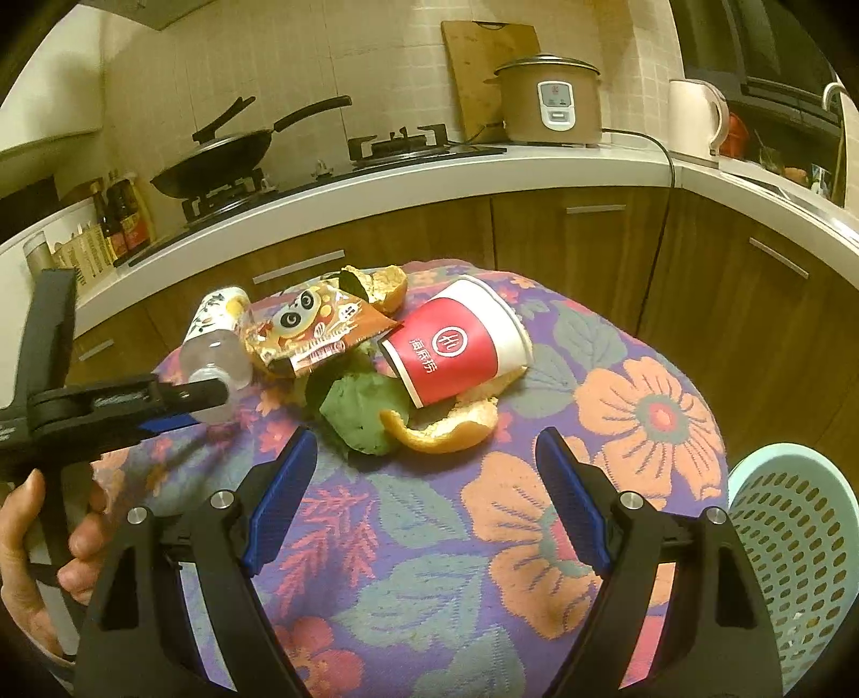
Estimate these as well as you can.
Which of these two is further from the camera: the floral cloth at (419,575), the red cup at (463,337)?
The red cup is further away.
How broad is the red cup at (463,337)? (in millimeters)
Around 75 millimeters across.
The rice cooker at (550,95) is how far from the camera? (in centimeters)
It's about 53.7 centimeters away.
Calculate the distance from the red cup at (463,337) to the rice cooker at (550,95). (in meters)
I'd say 0.701 meters.
